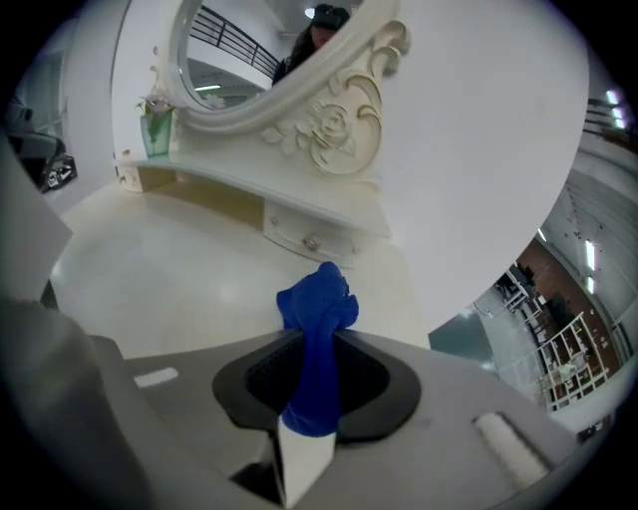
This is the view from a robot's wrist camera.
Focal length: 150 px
Please tell me the depth of the spot at pixel x=255, y=249 as seen from the camera. -> 223 millimeters
what is distance of the spot at pixel x=353, y=253 to the camera -> 220 millimeters
Between the spot at pixel x=393, y=166 and the spot at pixel x=353, y=253, how far is it? -> 171 millimeters
